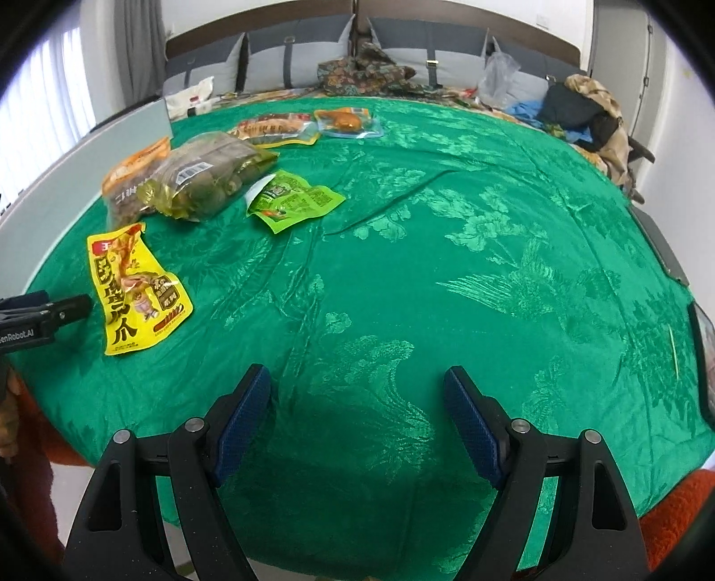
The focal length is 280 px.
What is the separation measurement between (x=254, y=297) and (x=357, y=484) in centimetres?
11.0

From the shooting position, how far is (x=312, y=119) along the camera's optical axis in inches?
15.06

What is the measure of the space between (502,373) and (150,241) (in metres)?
0.273

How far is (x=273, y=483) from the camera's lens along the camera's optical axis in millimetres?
91

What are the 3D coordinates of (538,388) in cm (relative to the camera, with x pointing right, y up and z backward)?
(9.5, -4.7, -11.3)

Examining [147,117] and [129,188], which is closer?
[129,188]

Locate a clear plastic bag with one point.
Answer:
(498, 76)

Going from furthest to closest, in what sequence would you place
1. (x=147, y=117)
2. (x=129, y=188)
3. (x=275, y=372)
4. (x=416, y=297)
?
(x=147, y=117), (x=129, y=188), (x=416, y=297), (x=275, y=372)

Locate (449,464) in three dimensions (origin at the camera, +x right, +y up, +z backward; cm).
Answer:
(4.0, -7.1, -9.5)

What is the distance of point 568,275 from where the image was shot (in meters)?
0.161

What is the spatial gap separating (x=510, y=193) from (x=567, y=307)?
140mm

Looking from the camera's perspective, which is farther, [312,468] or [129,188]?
[129,188]

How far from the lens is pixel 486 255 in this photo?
6.77 inches

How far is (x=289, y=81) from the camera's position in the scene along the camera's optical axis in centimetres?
99.9

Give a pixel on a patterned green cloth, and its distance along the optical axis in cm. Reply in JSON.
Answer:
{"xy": [447, 250], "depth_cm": 17.4}

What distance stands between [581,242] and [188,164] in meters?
0.347

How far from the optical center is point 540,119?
0.796m

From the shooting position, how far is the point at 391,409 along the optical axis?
0.367 ft

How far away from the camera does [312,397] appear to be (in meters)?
0.116
